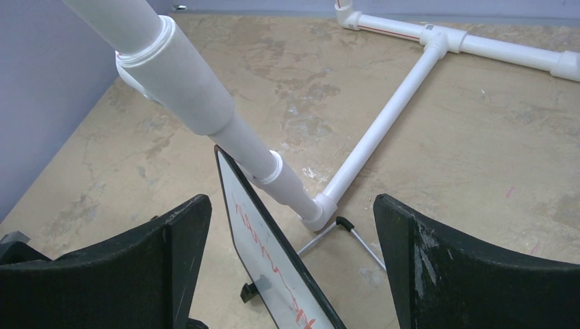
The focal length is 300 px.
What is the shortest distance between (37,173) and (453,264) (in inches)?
34.66

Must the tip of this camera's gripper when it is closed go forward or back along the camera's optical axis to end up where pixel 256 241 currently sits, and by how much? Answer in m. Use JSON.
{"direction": "forward", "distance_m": 0.122}

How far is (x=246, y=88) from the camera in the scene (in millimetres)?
594

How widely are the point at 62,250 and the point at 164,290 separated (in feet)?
1.986

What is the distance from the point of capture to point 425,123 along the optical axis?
1.448 ft

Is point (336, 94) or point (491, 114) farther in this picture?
point (336, 94)

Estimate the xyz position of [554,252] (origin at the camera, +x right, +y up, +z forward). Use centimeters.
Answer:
(28.5, -9.2, 32.3)

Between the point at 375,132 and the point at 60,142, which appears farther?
the point at 60,142

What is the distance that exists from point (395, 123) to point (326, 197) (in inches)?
6.48

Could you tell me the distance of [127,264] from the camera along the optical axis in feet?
0.249

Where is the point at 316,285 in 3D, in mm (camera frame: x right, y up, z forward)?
(13, -71, 182)

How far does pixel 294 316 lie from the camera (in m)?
0.251

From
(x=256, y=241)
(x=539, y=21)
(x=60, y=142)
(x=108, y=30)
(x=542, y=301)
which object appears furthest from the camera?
(x=60, y=142)

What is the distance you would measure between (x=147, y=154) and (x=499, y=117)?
61.3cm

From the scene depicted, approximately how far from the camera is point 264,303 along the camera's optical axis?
15.06 inches

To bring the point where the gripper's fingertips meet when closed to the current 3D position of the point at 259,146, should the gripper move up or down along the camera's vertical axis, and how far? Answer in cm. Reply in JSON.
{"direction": "up", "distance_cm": 4.4}

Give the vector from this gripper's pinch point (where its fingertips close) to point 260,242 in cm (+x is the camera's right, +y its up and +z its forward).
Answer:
(-2.9, -3.9, 11.2)

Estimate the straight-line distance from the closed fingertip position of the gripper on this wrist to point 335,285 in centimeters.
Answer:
26.4

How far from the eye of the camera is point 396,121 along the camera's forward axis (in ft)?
1.500

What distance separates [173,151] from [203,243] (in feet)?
1.578

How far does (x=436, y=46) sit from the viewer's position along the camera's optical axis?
0.466 meters

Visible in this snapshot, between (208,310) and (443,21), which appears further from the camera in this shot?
(443,21)

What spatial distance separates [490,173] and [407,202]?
0.110m

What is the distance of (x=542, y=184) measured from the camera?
357mm

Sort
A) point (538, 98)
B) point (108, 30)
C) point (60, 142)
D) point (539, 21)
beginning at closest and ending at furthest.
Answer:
1. point (108, 30)
2. point (538, 98)
3. point (539, 21)
4. point (60, 142)

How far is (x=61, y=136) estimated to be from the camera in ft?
2.314

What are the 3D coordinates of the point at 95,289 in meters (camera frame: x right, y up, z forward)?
(-0.043, -0.026, 0.064)
